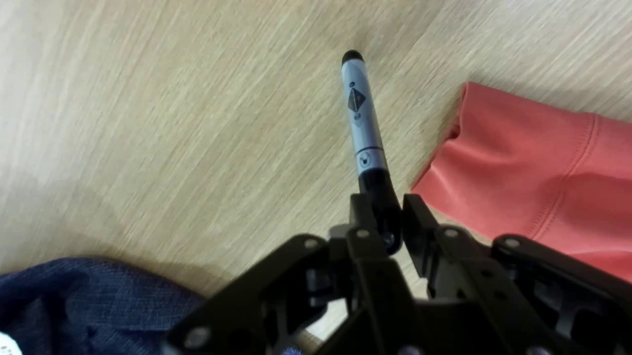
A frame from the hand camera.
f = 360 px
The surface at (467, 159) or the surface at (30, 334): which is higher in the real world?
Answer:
the surface at (30, 334)
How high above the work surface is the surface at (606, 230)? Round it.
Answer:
3 centimetres
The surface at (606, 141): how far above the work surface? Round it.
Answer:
2 centimetres
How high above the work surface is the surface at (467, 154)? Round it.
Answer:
2 centimetres
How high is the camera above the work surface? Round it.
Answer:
26 centimetres
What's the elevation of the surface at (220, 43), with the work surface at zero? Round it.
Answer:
0 centimetres
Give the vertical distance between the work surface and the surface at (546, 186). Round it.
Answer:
2 centimetres
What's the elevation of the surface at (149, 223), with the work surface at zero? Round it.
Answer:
0 centimetres
